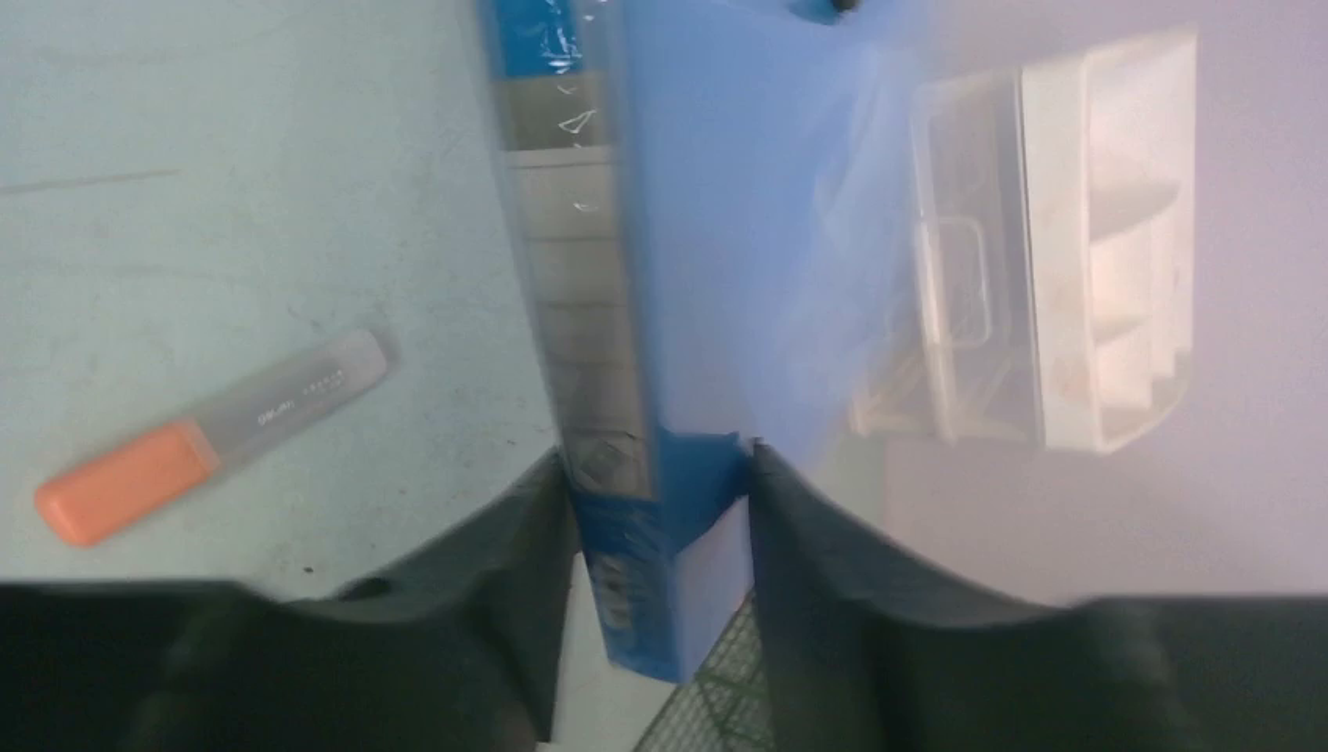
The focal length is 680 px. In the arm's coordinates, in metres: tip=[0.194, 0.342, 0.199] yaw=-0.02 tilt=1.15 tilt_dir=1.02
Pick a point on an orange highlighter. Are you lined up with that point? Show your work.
Orange highlighter: pixel (122, 484)
Going straight down, the gripper lands at: (662, 452)
Offset right in the image: about -0.065 m
Offset up in the image: about -0.017 m
Image right, in the arm's axes = (cos(yaw), sin(yaw)) = (cos(-0.02), sin(-0.02)) = (1.000, -0.020)
Image up, in the arm's axes = (-sin(yaw), cos(yaw)) = (0.020, 1.000)
Move = offset right * image right + offset up * image up = -0.065 * (1.000, -0.020) + (-0.017) * (0.020, 1.000) = (-0.065, -0.016) m
New position = tip + move = (0.194, 0.342) + (-0.065, -0.016) = (0.129, 0.326) m
Distance to move = sqrt((-0.065)^2 + (-0.016)^2) = 0.067 m
Lined up (within 0.02 m)? 0.067 >= 0.02, so no
